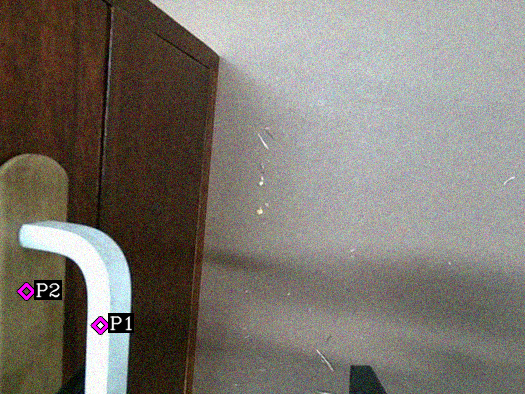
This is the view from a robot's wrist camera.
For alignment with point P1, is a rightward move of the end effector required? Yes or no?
No
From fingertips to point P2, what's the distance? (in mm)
81 mm
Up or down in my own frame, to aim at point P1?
Up
